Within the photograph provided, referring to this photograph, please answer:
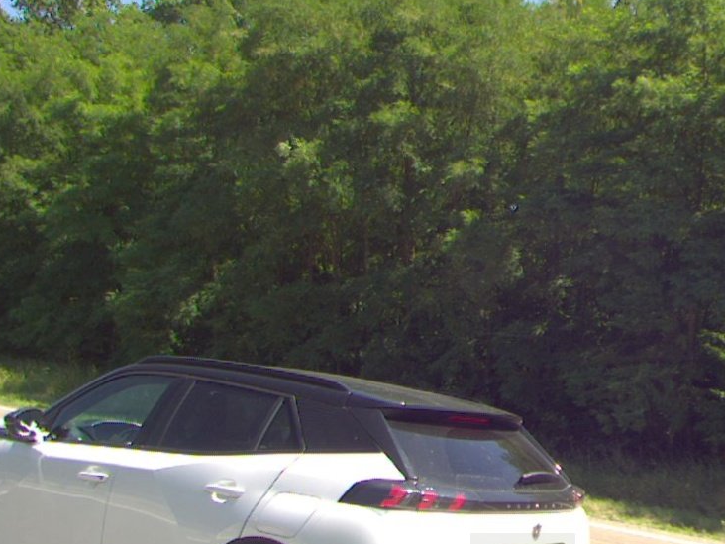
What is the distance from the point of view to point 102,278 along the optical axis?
129ft

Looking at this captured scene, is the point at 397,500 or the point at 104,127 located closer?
the point at 397,500

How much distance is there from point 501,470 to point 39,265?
1516 inches

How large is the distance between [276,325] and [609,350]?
11.3 m

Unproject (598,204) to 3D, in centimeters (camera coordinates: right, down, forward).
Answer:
(529, -153, 2195)

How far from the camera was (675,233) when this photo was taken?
20280 mm

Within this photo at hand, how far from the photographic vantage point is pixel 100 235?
3797 centimetres

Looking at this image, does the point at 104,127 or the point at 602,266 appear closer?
the point at 602,266

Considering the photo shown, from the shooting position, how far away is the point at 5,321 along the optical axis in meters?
44.5

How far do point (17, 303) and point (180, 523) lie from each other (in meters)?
42.9

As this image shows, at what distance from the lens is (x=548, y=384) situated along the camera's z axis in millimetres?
25142

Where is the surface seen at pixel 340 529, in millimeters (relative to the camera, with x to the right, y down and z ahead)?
(-89, 970, 3885)

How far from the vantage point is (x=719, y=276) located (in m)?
19.8

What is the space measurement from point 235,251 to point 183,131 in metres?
3.83

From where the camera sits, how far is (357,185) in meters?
27.3

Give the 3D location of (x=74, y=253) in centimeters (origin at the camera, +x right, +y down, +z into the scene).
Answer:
(-1005, -45, 3932)

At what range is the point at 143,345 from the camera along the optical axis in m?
34.1

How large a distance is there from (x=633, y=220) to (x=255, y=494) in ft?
58.7

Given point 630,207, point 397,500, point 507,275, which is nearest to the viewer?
point 397,500

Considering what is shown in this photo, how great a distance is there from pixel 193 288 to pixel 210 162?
12.8ft

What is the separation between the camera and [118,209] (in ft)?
132

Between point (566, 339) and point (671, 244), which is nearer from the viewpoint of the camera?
point (671, 244)

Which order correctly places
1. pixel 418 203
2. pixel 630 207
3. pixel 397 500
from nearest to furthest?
pixel 397 500
pixel 630 207
pixel 418 203
